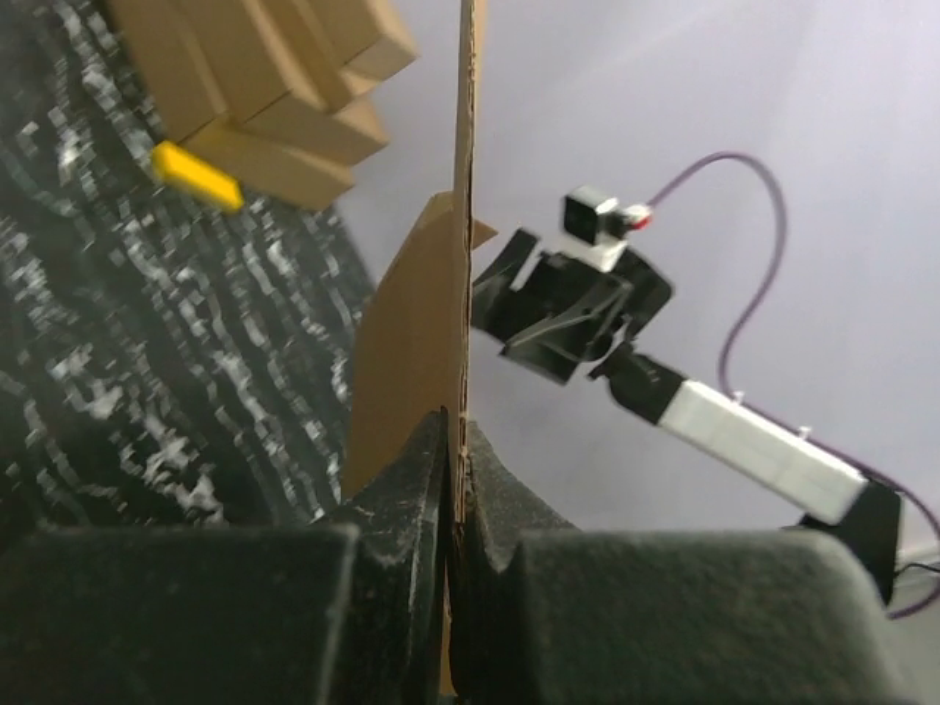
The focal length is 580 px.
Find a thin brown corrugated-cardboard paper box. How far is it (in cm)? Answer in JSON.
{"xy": [272, 99], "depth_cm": 49.7}
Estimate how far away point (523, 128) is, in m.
0.817
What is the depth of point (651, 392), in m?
0.543
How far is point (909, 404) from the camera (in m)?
0.754
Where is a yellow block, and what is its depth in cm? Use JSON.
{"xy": [181, 169], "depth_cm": 49.0}
